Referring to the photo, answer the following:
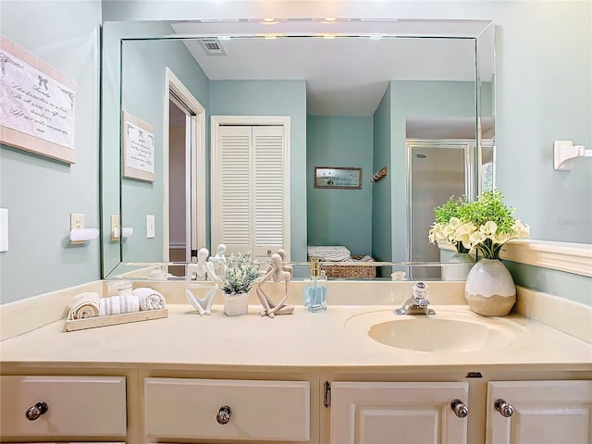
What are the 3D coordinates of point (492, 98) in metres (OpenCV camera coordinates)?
(0.86, -0.54, 1.43)

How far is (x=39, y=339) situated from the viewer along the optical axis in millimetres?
1000

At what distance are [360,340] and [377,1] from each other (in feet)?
4.60

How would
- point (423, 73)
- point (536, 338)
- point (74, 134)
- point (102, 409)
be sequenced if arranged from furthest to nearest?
1. point (423, 73)
2. point (74, 134)
3. point (536, 338)
4. point (102, 409)

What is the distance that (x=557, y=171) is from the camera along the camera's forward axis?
146 cm

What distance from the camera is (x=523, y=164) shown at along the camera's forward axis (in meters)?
1.45

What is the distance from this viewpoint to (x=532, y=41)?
1.43 metres

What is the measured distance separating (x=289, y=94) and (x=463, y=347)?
1.25 metres

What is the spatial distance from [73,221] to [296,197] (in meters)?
0.89

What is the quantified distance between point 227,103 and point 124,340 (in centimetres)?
105

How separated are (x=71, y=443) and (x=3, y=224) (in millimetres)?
634

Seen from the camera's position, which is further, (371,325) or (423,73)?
(423,73)

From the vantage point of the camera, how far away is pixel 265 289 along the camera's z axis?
4.62 feet

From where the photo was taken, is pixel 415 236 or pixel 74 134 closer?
pixel 74 134

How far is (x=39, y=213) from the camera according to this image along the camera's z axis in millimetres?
1079

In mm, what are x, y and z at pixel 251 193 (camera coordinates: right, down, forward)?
(-204, -128, 1488)

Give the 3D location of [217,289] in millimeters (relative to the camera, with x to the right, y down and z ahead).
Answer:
(-319, 274, 1336)

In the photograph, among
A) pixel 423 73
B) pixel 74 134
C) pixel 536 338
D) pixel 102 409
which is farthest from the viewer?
pixel 423 73

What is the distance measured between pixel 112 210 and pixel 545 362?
1621mm

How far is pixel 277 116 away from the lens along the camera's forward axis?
1.49 meters

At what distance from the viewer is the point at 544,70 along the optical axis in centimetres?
144

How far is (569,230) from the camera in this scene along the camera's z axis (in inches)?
57.7
